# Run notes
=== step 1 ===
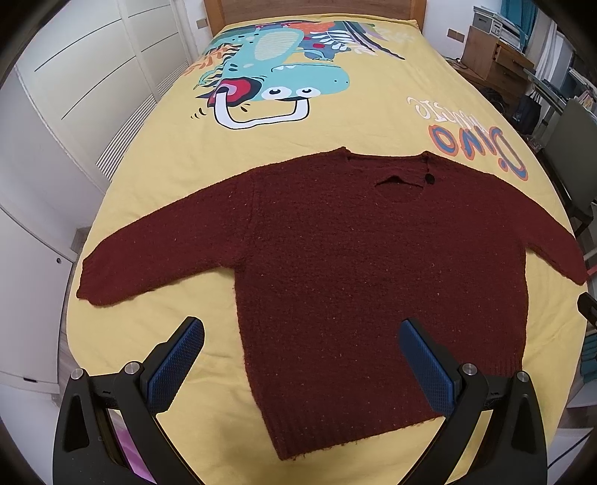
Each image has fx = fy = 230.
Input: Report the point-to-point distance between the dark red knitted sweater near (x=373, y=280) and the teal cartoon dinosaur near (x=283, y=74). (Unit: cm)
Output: 73.6 centimeters
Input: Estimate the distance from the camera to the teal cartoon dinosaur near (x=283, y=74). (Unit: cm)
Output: 61.6 centimeters
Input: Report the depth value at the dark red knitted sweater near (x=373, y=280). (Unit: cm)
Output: 30.9 centimeters
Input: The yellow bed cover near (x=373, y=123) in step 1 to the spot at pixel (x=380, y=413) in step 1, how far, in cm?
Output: 56.8 centimeters
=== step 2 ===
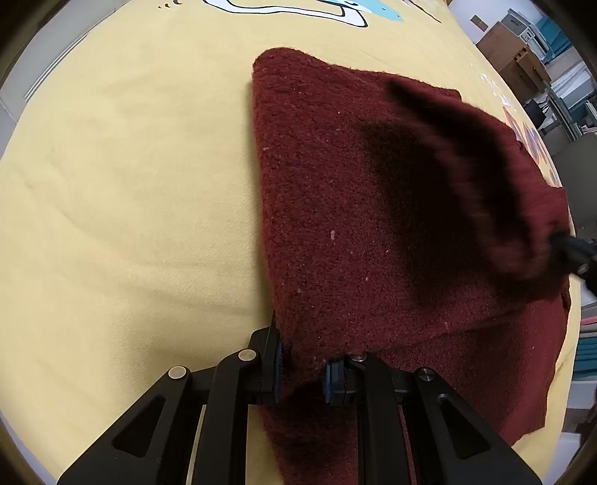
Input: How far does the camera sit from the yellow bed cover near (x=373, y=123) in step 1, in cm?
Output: 46.3 centimeters
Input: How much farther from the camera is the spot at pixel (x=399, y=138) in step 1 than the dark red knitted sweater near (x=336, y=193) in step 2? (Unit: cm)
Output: 34.5 centimeters
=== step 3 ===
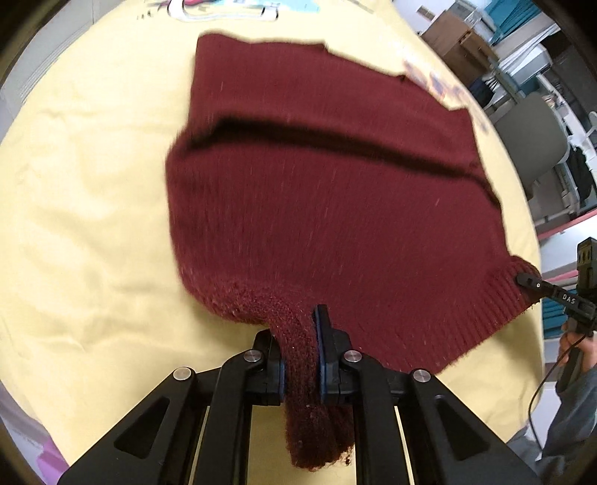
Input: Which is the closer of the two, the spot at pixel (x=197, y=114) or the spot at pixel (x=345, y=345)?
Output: the spot at pixel (x=345, y=345)
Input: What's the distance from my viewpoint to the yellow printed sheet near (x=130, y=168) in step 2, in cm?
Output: 10.0 centimeters
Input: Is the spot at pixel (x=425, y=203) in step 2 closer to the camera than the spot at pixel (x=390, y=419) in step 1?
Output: yes
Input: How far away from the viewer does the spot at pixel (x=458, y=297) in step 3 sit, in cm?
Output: 22.1 centimeters
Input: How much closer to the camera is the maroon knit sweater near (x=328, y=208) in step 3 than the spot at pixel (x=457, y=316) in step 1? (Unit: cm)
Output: 9.0 centimeters
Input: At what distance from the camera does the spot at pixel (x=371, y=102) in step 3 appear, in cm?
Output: 23.1 centimeters
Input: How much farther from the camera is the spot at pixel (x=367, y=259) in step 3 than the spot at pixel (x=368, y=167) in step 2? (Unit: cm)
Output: 8.9 centimeters
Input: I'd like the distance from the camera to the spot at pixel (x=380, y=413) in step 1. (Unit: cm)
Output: 23.4 centimeters
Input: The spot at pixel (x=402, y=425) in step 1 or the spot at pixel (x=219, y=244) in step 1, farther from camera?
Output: the spot at pixel (x=219, y=244) in step 1
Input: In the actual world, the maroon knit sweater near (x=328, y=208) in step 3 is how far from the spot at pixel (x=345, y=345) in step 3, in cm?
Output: 12.3 centimeters
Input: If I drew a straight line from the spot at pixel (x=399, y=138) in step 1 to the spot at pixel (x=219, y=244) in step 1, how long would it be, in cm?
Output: 43.4 centimeters
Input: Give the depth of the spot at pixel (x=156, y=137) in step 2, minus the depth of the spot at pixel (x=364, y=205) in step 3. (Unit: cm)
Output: -9.2 centimeters
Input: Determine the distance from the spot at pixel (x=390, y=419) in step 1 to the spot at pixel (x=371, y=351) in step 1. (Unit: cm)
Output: 10.4 centimeters
